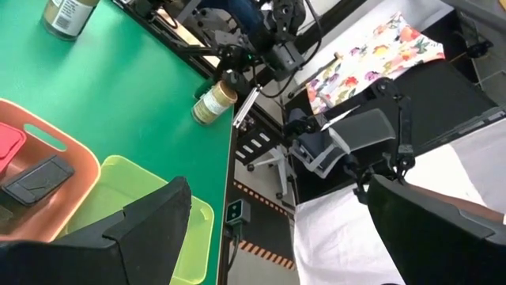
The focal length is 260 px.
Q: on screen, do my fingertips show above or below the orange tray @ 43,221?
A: Above.
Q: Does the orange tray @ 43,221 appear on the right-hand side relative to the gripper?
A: No.
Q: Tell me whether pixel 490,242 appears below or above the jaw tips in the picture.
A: Below.
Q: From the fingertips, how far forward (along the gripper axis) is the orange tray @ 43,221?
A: Approx. 15.2 cm.
